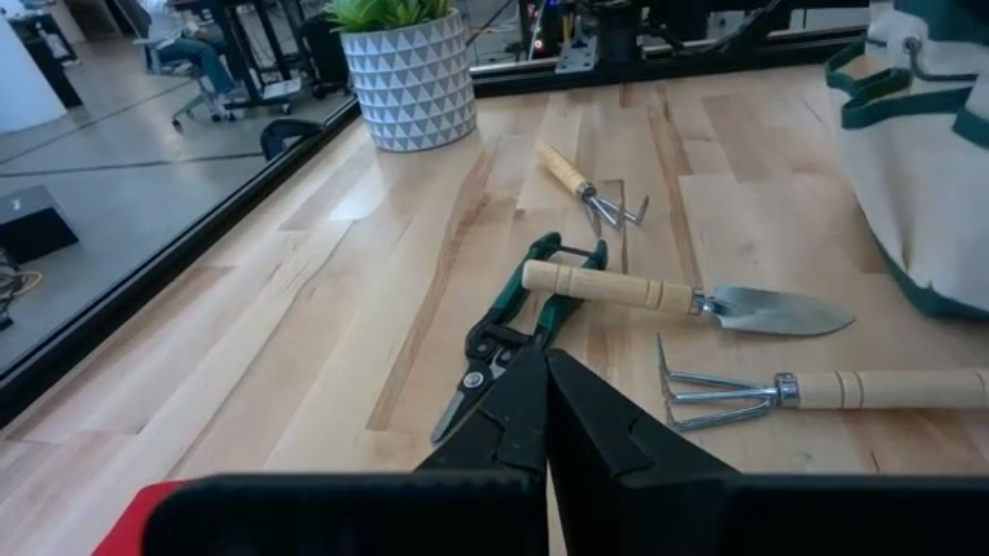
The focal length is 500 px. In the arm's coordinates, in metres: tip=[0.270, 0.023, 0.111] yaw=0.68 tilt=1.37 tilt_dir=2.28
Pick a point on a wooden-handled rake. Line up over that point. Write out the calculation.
Wooden-handled rake: at (804, 391)
Spot straight below the gripper: below the picture
Gap right in the picture ≈ 0.111 m
Gap up in the picture ≈ 0.076 m
Picture right, in the arm's axes = (cos(yaw), sin(yaw)) = (cos(0.68), sin(0.68)) = (0.778, 0.629)
Picture up, in the arm's axes = (-sin(yaw), cos(yaw)) = (-0.629, 0.778)
Move = gap right × picture right + gap up × picture up = 0.111 × (0.778, 0.629) + 0.076 × (-0.629, 0.778) = (0.039, 0.129) m
New position = tip + move = (0.270, 0.023) + (0.039, 0.129) = (0.309, 0.152) m
Distance to move = √(0.039² + 0.129²) = 0.135 m
Lined up before the move (within 0.02 m)? 0.135 ≥ 0.02, so no
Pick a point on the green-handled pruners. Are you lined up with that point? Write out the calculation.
Green-handled pruners: at (507, 334)
Spot straight below the gripper: below the picture
Gap right in the picture ≈ -0.019 m
Gap up in the picture ≈ 0.140 m
Picture right, in the arm's axes = (cos(yaw), sin(yaw)) = (cos(0.68), sin(0.68)) = (0.778, 0.629)
Picture up, in the arm's axes = (-sin(yaw), cos(yaw)) = (-0.629, 0.778)
Move = gap right × picture right + gap up × picture up = -0.019 × (0.778, 0.629) + 0.140 × (-0.629, 0.778) = (-0.103, 0.097) m
New position = tip + move = (0.270, 0.023) + (-0.103, 0.097) = (0.167, 0.120) m
Distance to move = √((-0.103)² + 0.097²) = 0.141 m
Lined up (within 0.02 m)? 0.141 ≥ 0.02, so no
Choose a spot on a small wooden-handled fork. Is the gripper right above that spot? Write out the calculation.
Small wooden-handled fork: at (592, 189)
Spot straight below the gripper: below the picture
Gap right in the picture ≈ 0.053 m
Gap up in the picture ≈ 0.299 m
Picture right, in the arm's axes = (cos(yaw), sin(yaw)) = (cos(0.68), sin(0.68)) = (0.778, 0.629)
Picture up, in the arm's axes = (-sin(yaw), cos(yaw)) = (-0.629, 0.778)
Move = gap right × picture right + gap up × picture up = 0.053 × (0.778, 0.629) + 0.299 × (-0.629, 0.778) = (-0.147, 0.266) m
New position = tip + move = (0.270, 0.023) + (-0.147, 0.266) = (0.123, 0.289) m
Distance to move = √((-0.147)² + 0.266²) = 0.304 m
Lined up (within 0.02 m)? 0.304 ≥ 0.02, so no
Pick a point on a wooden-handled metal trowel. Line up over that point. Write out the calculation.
Wooden-handled metal trowel: at (703, 297)
Spot straight below the gripper: below the picture
Gap right in the picture ≈ 0.090 m
Gap up in the picture ≈ 0.145 m
Picture right, in the arm's axes = (cos(yaw), sin(yaw)) = (cos(0.68), sin(0.68)) = (0.778, 0.629)
Picture up, in the arm's axes = (-sin(yaw), cos(yaw)) = (-0.629, 0.778)
Move = gap right × picture right + gap up × picture up = 0.090 × (0.778, 0.629) + 0.145 × (-0.629, 0.778) = (-0.021, 0.169) m
New position = tip + move = (0.270, 0.023) + (-0.021, 0.169) = (0.249, 0.192) m
Distance to move = √((-0.021)² + 0.169²) = 0.170 m
Lined up before the move (within 0.02 m)? 0.170 ≥ 0.02, so no
